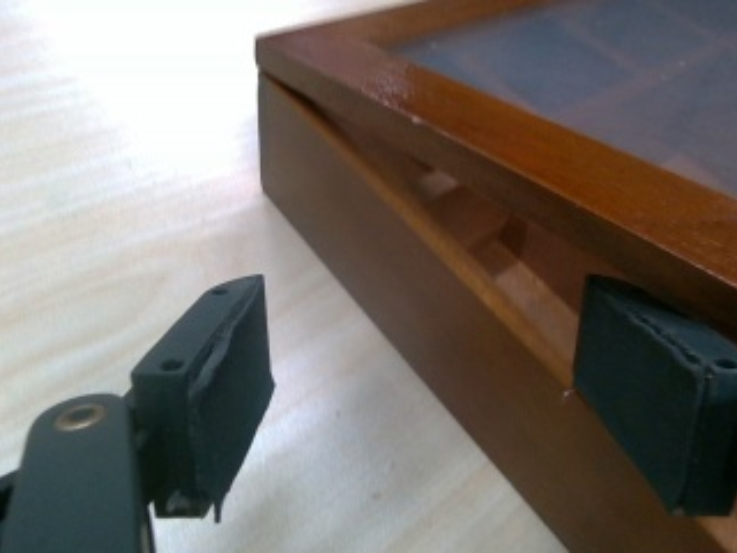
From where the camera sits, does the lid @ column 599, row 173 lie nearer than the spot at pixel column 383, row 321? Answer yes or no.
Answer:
Yes
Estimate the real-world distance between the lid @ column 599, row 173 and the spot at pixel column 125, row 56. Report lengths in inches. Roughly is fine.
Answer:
Best guess: 9 inches.
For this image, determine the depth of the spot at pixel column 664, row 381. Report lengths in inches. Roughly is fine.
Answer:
3 inches from the camera.
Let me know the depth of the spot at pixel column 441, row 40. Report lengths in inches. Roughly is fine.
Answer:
Looks like 7 inches.
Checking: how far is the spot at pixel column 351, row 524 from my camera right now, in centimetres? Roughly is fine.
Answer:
That's 13 centimetres.
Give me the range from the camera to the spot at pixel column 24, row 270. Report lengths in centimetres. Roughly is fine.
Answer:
Its depth is about 16 centimetres.
